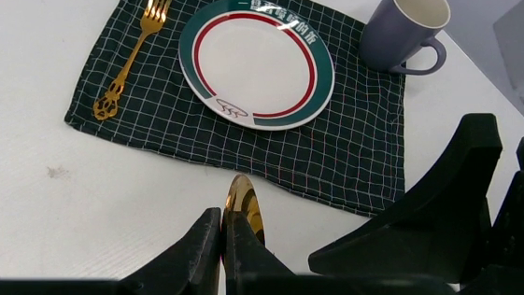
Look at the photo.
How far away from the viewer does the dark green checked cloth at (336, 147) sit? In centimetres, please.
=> I'd estimate 44.8 cm.
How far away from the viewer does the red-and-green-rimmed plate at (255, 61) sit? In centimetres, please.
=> I'd estimate 46.7 cm.
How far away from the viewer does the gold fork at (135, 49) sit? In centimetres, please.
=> I'd estimate 43.3 cm.
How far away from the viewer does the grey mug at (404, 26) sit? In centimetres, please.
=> I'd estimate 43.7 cm.
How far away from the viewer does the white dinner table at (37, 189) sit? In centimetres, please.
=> I'd estimate 35.2 cm.
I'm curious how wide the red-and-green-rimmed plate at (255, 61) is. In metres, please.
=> 0.199 m
